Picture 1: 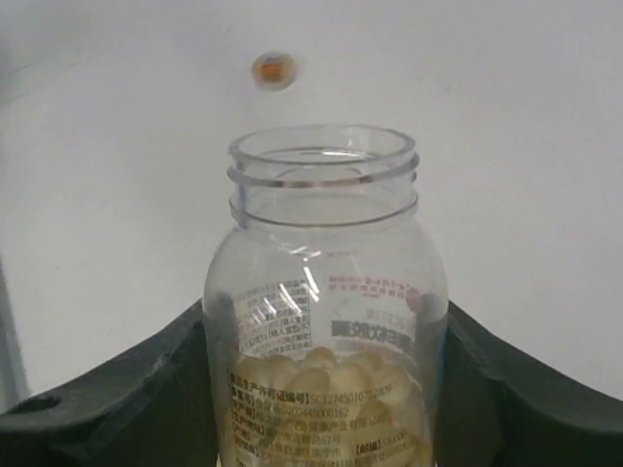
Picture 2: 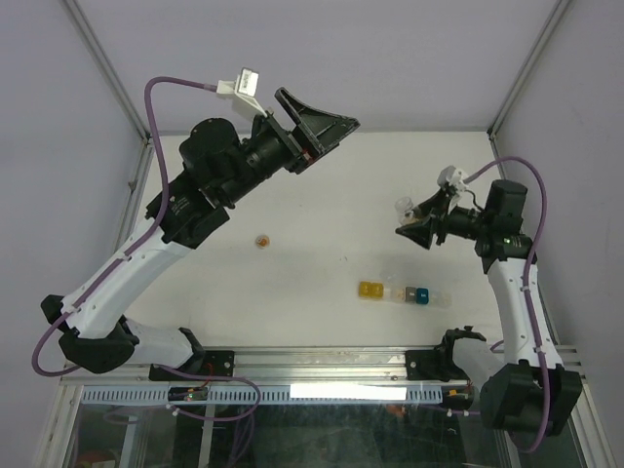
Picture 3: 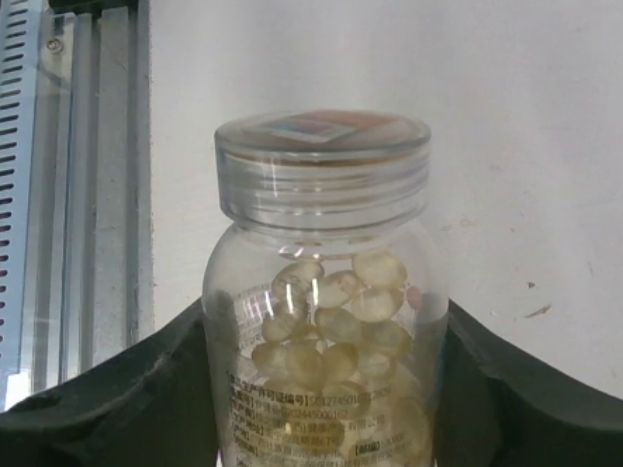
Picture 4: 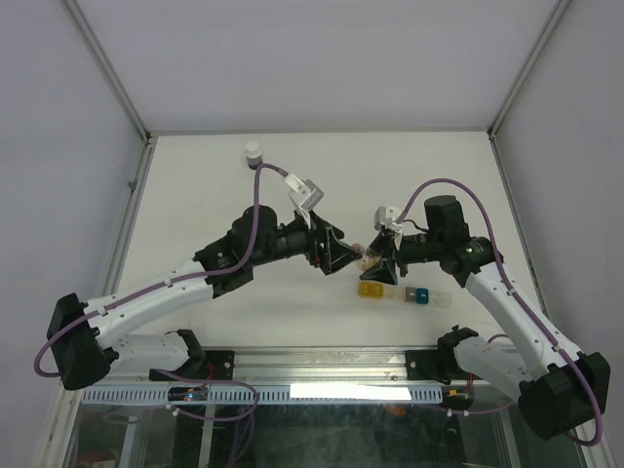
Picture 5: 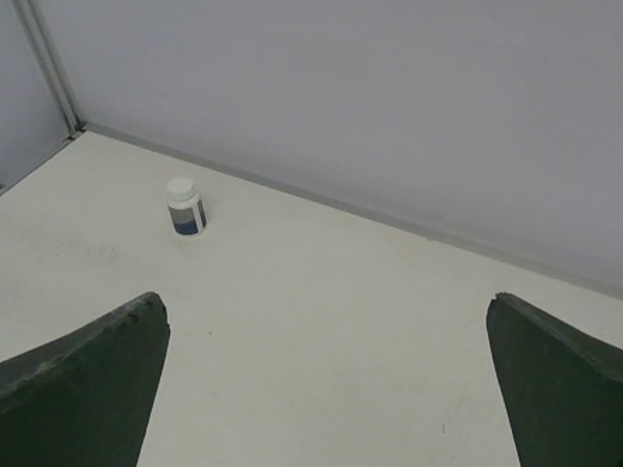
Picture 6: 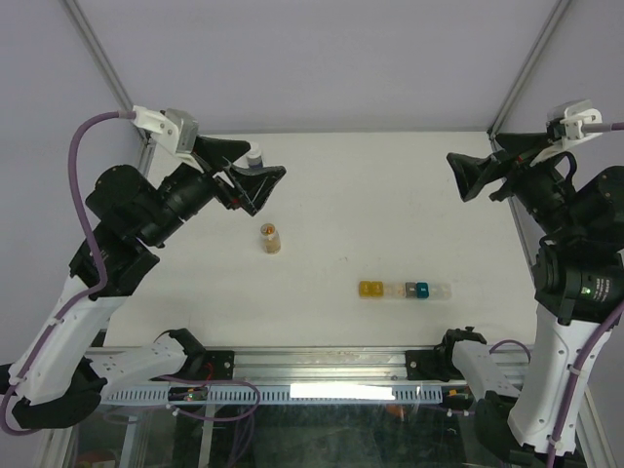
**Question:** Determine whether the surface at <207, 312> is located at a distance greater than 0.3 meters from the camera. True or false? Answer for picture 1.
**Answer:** False

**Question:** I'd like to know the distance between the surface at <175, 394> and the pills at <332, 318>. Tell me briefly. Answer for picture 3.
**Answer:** About 0.030 meters, straight-line.

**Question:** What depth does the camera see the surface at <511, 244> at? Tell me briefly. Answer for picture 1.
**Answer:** About 0.400 meters.

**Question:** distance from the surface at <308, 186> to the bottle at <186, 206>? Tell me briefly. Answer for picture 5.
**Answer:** ~0.211 meters

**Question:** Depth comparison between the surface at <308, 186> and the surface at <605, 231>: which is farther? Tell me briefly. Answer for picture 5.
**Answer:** That would be the surface at <308, 186>.

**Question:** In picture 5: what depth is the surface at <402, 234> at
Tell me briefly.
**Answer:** The surface at <402, 234> sits about 0.847 meters away.

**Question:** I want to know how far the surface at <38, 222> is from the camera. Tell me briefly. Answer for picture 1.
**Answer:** Close to 0.484 meters.

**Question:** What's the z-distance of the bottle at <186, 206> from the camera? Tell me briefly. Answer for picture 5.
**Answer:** 0.821 meters from the camera.

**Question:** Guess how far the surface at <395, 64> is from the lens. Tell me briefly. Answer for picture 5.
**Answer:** The camera is 0.698 meters from the surface at <395, 64>.

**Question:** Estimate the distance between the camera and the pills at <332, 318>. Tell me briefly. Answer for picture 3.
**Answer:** Roughly 0.093 meters.

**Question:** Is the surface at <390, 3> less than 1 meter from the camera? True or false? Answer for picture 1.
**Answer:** True

